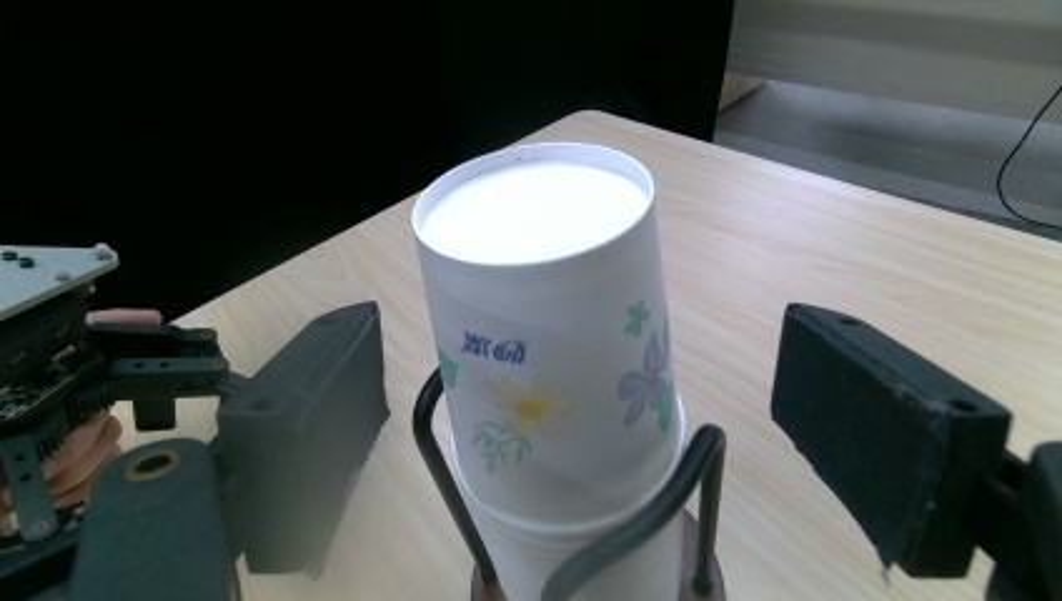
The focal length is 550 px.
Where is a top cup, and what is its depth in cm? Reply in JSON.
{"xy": [537, 219], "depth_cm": 11.9}
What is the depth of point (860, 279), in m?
0.357
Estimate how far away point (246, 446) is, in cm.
6.4
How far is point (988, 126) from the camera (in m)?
1.612
